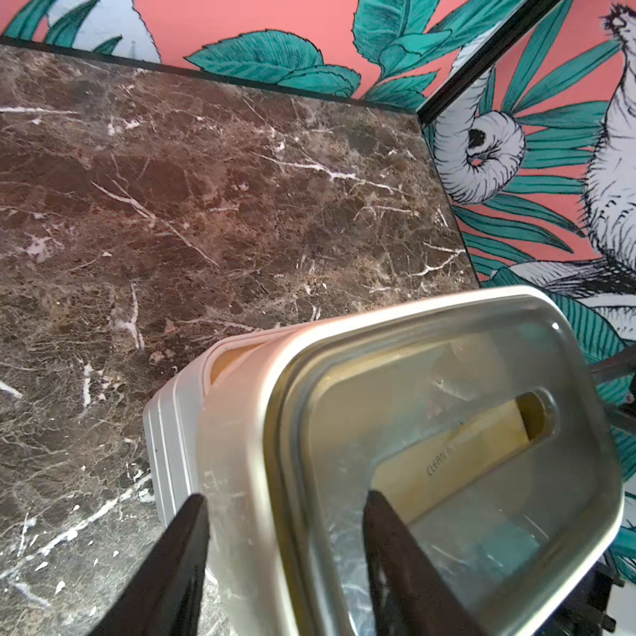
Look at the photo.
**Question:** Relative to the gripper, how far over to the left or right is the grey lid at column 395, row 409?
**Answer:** 41 mm to the right

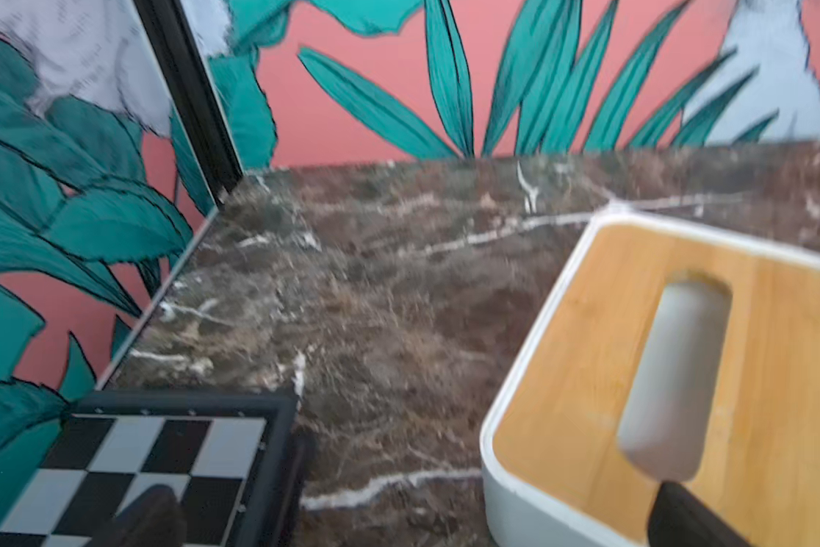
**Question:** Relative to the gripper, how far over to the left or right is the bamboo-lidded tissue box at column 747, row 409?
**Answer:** 135 mm to the right

